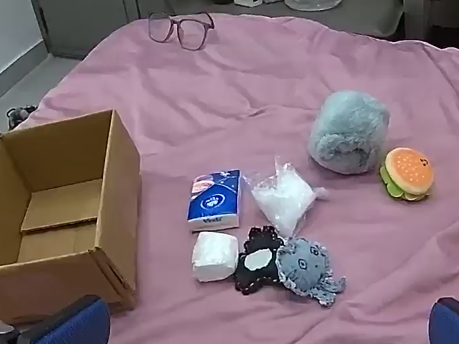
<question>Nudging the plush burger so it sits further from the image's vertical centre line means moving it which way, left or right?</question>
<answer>Right.</answer>
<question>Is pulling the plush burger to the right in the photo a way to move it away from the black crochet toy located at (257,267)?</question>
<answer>Yes.</answer>
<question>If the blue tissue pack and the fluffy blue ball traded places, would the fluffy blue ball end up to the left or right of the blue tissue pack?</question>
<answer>Left.</answer>
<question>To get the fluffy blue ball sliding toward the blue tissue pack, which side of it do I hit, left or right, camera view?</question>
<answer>Right.</answer>
